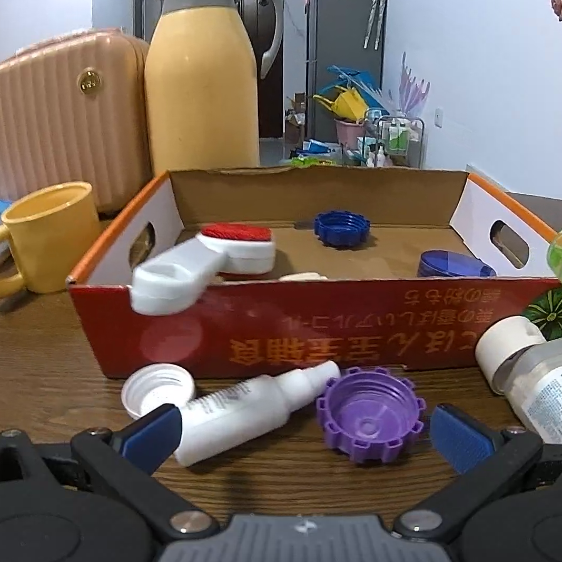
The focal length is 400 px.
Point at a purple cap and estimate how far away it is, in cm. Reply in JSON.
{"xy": [370, 415], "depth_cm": 19.6}
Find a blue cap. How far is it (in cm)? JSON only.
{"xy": [341, 228], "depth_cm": 38.1}
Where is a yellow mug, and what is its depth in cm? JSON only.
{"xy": [41, 238], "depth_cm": 27.4}
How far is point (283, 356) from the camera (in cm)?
21.8
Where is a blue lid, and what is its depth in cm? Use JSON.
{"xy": [454, 265], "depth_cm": 29.7}
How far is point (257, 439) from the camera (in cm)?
19.6
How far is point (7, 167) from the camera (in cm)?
37.1
